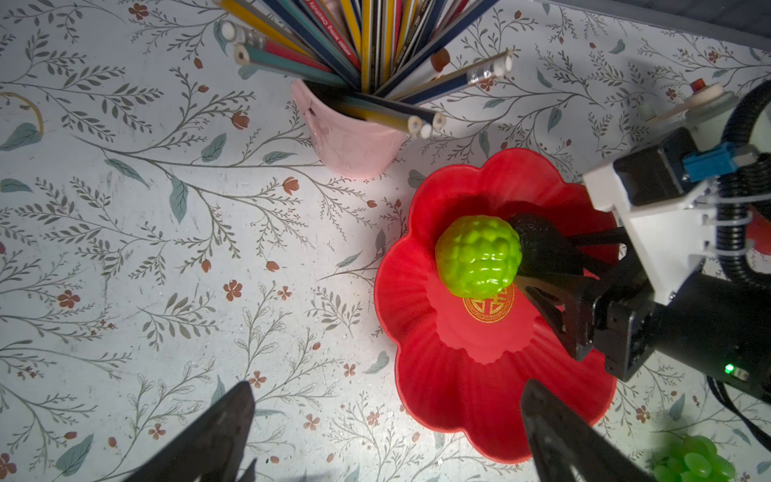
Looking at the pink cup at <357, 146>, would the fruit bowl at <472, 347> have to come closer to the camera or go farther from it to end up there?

closer

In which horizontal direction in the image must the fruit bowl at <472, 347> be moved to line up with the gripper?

left

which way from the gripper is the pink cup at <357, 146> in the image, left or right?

left

